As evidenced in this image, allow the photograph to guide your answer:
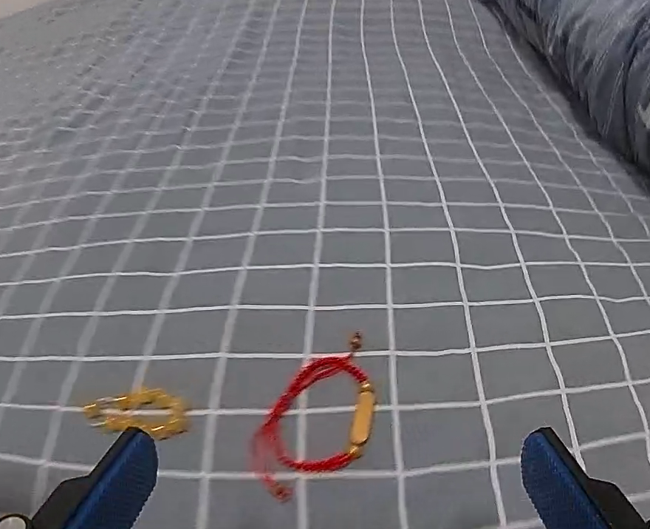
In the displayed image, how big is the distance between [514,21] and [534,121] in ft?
0.96

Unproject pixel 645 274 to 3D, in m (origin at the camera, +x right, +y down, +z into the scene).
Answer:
(0.256, 0.002, 0.299)

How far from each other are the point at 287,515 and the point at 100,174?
37.2 cm

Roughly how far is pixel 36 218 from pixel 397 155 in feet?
1.16

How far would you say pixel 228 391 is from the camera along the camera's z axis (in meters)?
0.24

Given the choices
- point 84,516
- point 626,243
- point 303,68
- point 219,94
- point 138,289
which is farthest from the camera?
point 303,68

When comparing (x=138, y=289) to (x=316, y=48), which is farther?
(x=316, y=48)

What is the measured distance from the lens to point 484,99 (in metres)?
0.52

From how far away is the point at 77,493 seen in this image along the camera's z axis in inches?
2.92

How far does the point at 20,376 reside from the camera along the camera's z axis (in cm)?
24.9

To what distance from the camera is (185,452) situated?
0.22 metres

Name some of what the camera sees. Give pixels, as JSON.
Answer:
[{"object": "red cord bracelet", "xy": [321, 426]}, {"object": "yellow bead bracelet", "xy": [135, 410]}]

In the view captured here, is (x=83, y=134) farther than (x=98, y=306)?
Yes

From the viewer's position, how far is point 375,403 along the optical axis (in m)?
0.24

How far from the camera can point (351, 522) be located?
7.57 inches

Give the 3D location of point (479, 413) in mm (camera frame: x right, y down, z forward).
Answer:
(84, 80, 228)

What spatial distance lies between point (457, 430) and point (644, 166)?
15.70 inches

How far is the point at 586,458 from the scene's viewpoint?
20.0cm
